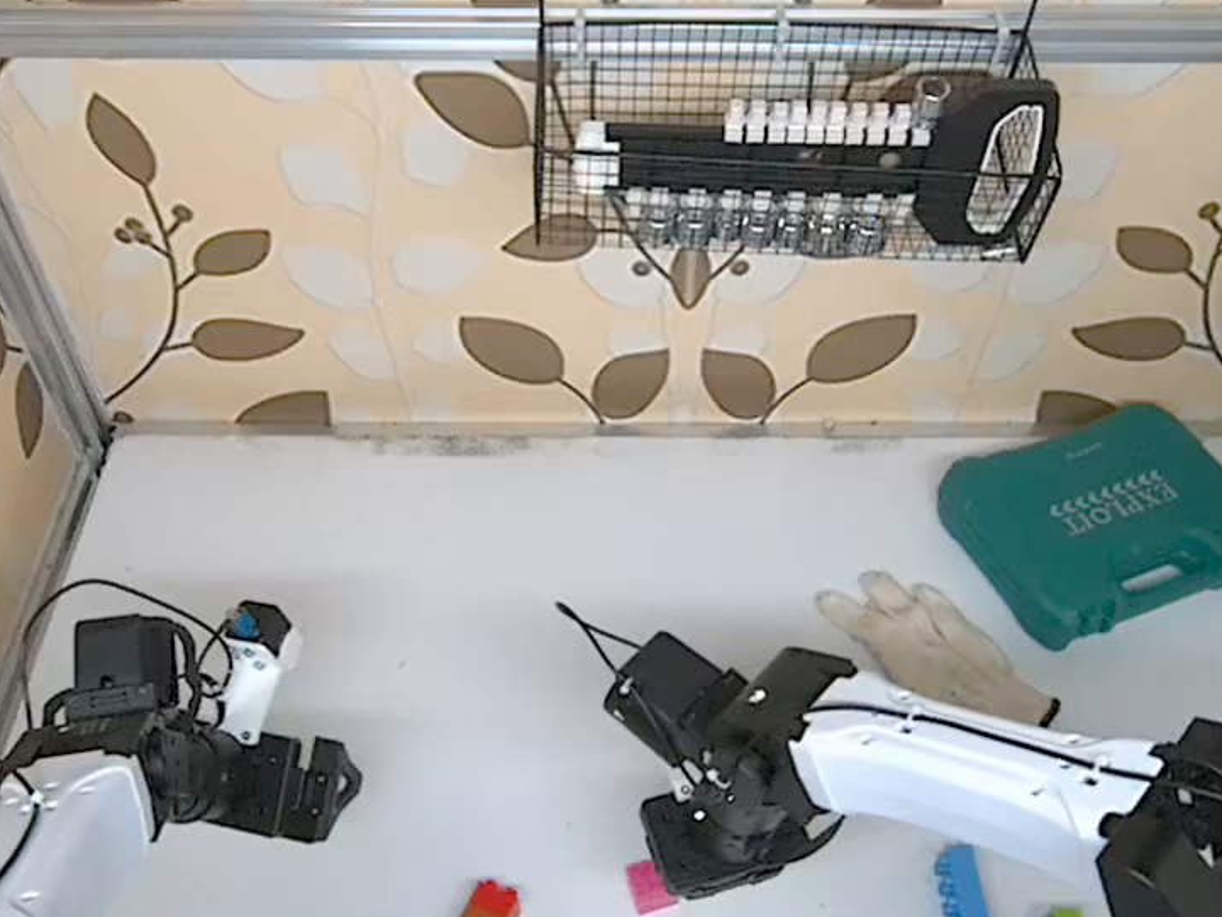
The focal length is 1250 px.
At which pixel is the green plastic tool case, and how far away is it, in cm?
(1080, 521), 109.0 cm
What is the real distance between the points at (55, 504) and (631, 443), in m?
0.573
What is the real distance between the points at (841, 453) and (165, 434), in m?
0.668
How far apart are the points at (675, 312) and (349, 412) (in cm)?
34.6
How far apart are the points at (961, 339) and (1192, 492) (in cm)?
24.8
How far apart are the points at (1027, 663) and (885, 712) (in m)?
0.496
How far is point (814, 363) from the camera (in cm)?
120.9
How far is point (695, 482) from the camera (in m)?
1.251
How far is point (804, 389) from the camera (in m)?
1.227
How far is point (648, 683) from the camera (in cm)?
74.0
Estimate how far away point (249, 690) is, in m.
0.825
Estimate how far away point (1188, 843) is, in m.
0.496
